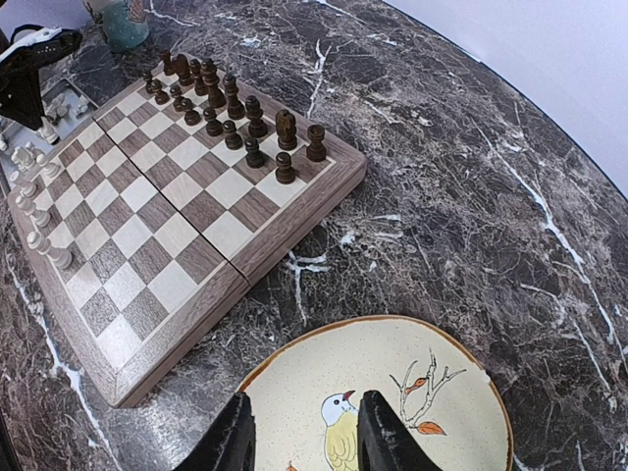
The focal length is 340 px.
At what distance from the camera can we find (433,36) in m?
0.410

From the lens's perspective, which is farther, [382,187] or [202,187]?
[382,187]

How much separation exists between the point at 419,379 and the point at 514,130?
0.978ft

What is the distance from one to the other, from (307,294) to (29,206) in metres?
0.267

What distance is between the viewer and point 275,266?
266mm

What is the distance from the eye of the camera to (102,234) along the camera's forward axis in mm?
255

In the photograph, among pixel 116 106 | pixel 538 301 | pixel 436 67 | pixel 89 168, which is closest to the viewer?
pixel 538 301

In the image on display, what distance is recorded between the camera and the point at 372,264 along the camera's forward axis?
263 mm

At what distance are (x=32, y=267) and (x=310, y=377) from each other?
10.58 inches

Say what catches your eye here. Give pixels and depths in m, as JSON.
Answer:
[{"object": "bird-painted plate", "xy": [442, 364], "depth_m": 0.210}]

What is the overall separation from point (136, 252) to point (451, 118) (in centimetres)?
34.1

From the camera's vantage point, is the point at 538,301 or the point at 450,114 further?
the point at 450,114

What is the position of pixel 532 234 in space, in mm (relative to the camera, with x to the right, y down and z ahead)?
(215, -2, 269)

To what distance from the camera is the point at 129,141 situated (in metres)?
0.300

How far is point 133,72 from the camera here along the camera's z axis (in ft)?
1.303

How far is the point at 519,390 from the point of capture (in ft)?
0.693

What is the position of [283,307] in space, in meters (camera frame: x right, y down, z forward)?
(-0.017, 0.054, 0.251)

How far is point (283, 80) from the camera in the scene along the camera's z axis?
0.365m
